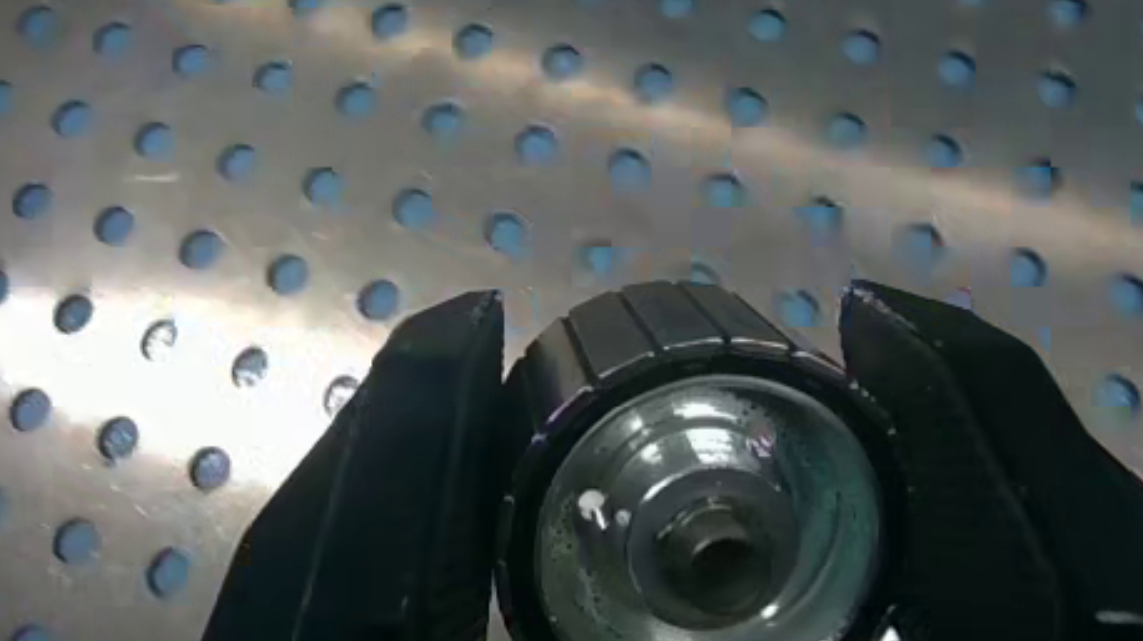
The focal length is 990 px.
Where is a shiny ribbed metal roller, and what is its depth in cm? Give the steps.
Position in the image: (702, 520)
Endpoints: (506, 499), (897, 520)
Apparent size = sqrt((897 - 506)**2 + (520 - 499)**2) = 392 px
Physical size ~ 3.3 cm
Depth = focal length * physical size / apparent size = 990 * 3.3 / 392 = 8.3 cm
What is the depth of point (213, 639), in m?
0.060
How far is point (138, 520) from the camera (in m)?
0.154
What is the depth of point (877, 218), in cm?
17.1
